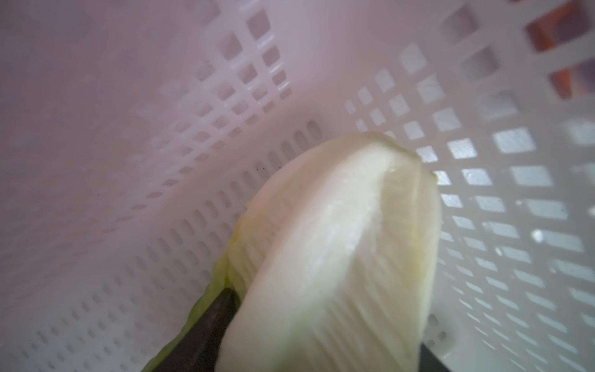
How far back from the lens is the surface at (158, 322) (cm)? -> roughly 14.1 cm
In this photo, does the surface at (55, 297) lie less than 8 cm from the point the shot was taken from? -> nope
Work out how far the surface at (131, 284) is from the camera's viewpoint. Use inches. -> roughly 5.4 in
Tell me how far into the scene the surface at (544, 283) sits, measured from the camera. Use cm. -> roughly 6.9 cm
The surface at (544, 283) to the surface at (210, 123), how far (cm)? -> roughly 12.9 cm
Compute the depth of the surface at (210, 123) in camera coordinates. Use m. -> roughly 0.083 m
